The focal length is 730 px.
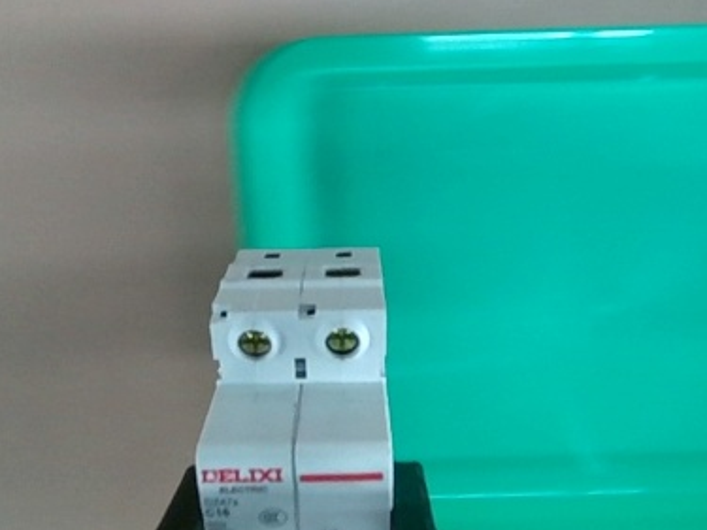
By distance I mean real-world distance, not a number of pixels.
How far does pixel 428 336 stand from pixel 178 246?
5.11 inches

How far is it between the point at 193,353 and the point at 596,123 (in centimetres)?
22.3

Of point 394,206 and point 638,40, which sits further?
point 394,206

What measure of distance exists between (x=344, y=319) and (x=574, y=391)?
251 mm

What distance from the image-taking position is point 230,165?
33.5 cm

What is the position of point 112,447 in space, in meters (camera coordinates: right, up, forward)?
(-0.128, -0.097, 0.391)

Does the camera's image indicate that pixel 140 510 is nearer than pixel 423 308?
No

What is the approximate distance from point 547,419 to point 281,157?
0.193m

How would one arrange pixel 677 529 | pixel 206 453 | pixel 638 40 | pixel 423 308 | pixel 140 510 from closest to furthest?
pixel 206 453 < pixel 638 40 < pixel 423 308 < pixel 677 529 < pixel 140 510

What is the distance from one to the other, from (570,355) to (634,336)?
0.107 feet

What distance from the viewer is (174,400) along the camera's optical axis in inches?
14.95

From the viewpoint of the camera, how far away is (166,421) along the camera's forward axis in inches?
15.14

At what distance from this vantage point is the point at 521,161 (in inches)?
13.04

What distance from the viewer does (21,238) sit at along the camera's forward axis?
0.348 meters

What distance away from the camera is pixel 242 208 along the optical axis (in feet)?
1.043

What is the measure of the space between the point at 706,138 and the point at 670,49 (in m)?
0.051

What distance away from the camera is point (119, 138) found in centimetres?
33.0

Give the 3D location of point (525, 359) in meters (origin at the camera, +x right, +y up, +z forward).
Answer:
(0.086, -0.047, 0.367)

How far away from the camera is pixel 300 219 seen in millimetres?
339

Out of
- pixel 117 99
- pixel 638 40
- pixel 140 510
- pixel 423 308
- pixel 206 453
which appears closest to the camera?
pixel 206 453

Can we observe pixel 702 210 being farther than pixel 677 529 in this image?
No

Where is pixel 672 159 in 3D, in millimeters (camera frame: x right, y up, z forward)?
(145, 48, 331)

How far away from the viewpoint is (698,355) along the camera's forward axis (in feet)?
1.203
